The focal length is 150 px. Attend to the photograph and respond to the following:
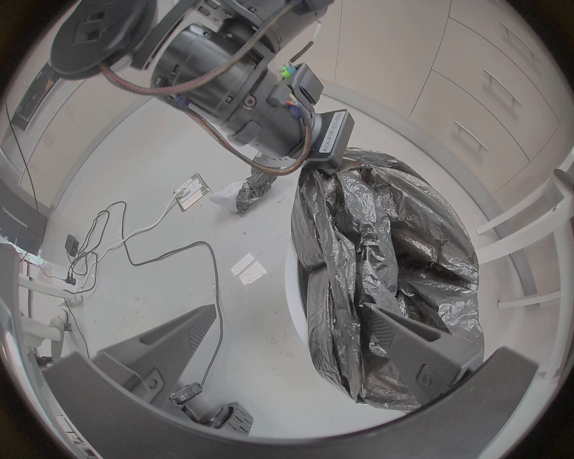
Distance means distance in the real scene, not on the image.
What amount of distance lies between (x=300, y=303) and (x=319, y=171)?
0.12m

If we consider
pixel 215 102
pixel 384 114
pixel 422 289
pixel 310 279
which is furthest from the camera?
pixel 384 114

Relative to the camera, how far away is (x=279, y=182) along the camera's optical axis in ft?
1.52

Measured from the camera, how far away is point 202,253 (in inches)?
15.43

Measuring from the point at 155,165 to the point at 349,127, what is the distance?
0.83 metres

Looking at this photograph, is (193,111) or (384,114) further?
(384,114)

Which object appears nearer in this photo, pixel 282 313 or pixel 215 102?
pixel 215 102

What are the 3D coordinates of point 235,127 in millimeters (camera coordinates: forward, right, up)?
(91, -35, 70)

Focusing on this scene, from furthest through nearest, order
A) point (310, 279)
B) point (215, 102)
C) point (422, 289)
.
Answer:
point (422, 289)
point (310, 279)
point (215, 102)

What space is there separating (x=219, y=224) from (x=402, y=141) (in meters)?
0.80

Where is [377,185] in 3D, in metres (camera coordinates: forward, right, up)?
(0.150, 0.098, 0.048)

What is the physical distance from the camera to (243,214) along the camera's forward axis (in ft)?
1.41

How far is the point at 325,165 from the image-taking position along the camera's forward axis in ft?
0.38

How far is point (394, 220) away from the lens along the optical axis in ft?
0.48

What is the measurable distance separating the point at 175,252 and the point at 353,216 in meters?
0.48

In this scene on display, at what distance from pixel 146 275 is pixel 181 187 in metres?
0.33

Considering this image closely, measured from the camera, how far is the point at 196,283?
1.190 ft

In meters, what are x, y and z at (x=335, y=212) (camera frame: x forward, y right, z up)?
(0.139, 0.045, 0.016)

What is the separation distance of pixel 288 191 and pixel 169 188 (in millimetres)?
451

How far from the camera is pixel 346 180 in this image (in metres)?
0.14

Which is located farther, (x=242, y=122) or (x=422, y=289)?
(x=422, y=289)

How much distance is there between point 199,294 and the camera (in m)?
0.35

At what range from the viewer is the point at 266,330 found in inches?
12.47
